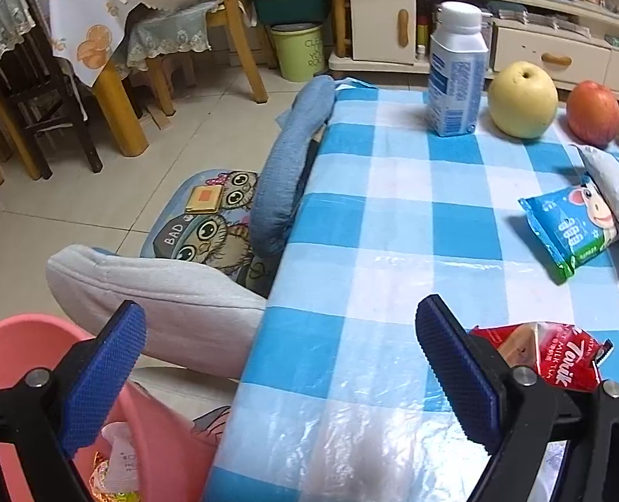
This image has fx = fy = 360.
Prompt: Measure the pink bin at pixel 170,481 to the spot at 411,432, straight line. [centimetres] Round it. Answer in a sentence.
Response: The distance from the pink bin at pixel 170,481 to the spot at 411,432 is 13 centimeters.

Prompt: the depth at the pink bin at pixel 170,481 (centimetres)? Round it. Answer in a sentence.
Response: Relative to the camera, the pink bin at pixel 170,481 sits at a depth of 14 centimeters.

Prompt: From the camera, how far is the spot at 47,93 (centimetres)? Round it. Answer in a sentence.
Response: Seen from the camera, the spot at 47,93 lies at a depth of 93 centimeters.

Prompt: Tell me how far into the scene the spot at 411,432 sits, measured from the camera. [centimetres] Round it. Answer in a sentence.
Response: Seen from the camera, the spot at 411,432 lies at a depth of 18 centimeters.

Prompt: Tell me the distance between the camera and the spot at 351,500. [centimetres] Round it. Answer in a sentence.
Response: Along the camera's viewing axis, the spot at 351,500 is 16 centimeters out.

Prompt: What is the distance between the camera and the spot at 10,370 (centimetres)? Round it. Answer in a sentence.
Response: From the lens, the spot at 10,370 is about 19 centimeters away.

